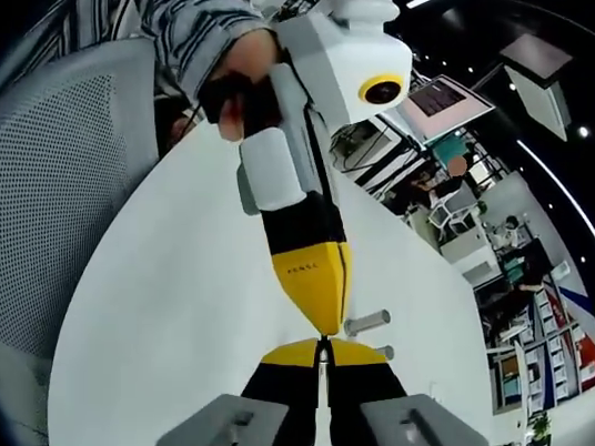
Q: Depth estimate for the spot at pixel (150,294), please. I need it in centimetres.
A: about 18.0 cm
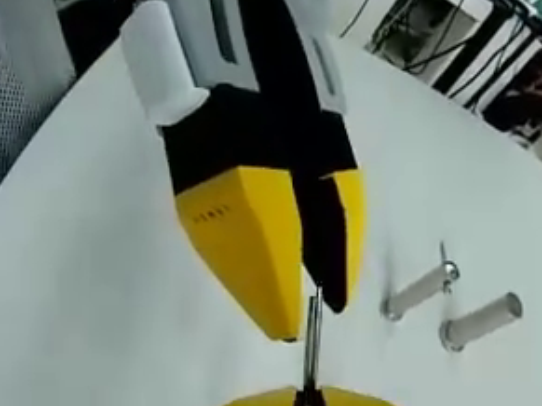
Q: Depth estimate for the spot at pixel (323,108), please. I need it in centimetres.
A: about 13.4 cm
